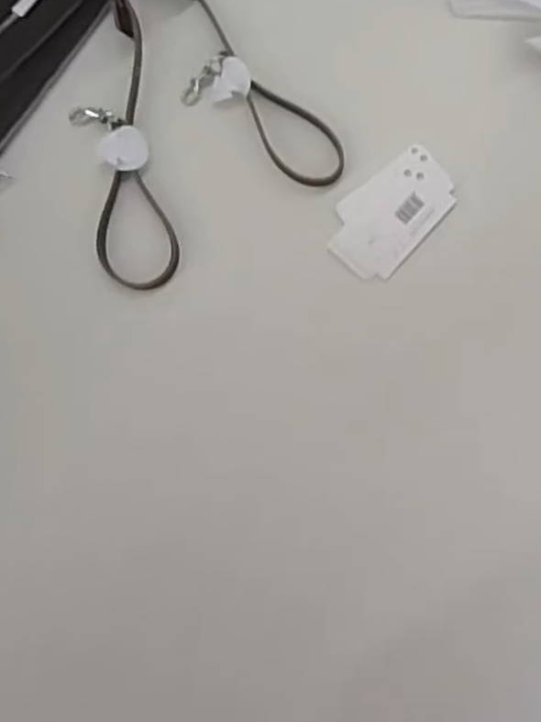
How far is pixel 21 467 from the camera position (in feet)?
1.774

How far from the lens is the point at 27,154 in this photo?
578 millimetres

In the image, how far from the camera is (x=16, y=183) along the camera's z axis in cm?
57.7

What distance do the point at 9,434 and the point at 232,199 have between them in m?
0.224

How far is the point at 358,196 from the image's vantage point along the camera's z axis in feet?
1.708

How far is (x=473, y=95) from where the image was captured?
0.544 metres

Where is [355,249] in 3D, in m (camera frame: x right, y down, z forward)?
(0.065, -0.088, 0.516)

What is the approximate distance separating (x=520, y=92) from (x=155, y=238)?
321mm

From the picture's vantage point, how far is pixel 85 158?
566mm

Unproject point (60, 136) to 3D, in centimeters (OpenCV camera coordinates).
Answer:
(-16.7, -18.7, 57.6)

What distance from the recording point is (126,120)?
0.555 m

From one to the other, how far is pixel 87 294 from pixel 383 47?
31.3 centimetres

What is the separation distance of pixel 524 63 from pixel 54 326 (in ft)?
1.383

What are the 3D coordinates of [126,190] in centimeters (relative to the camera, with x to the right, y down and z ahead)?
(-11.0, -13.9, 55.7)

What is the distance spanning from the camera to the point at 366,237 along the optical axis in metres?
0.516

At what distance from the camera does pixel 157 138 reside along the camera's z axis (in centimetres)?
55.6

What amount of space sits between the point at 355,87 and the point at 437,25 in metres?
0.089
